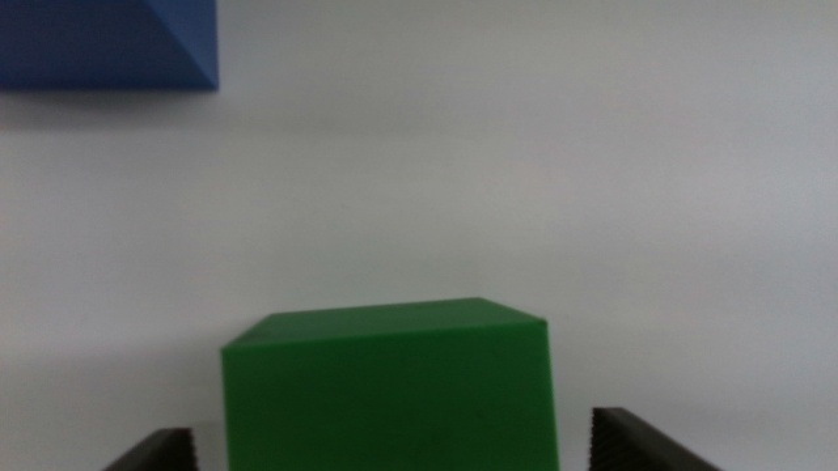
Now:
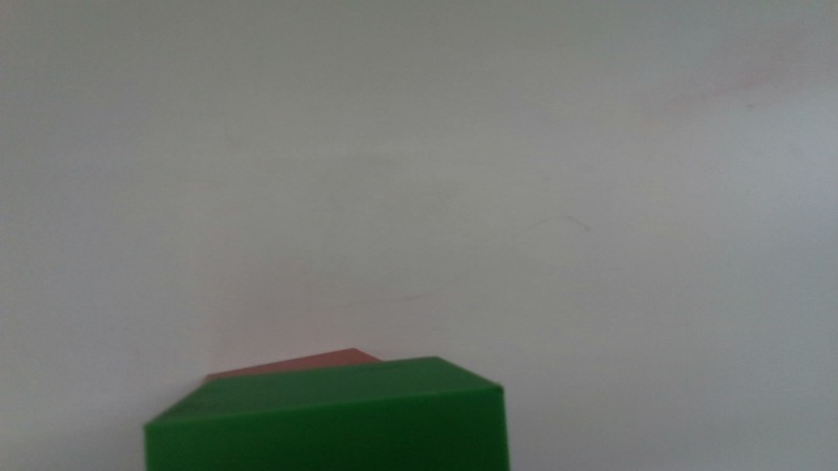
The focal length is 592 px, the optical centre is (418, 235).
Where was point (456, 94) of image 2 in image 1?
out of view
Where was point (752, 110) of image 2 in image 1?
out of view
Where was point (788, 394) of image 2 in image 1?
out of view
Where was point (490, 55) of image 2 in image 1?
out of view
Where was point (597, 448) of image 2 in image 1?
out of view
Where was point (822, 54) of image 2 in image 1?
out of view
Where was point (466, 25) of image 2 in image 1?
out of view
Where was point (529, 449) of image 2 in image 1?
out of view
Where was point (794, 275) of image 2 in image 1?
out of view
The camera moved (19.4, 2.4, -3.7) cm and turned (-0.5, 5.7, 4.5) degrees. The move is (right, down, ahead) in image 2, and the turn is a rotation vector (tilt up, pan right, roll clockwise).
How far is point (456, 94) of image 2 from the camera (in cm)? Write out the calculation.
Same point in image 1: out of view, so can't triangulate
Depth by eye ≈ 20.0 cm
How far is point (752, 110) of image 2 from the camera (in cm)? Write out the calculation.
Same point in image 1: out of view, so can't triangulate
Depth by eye ≈ 21.6 cm
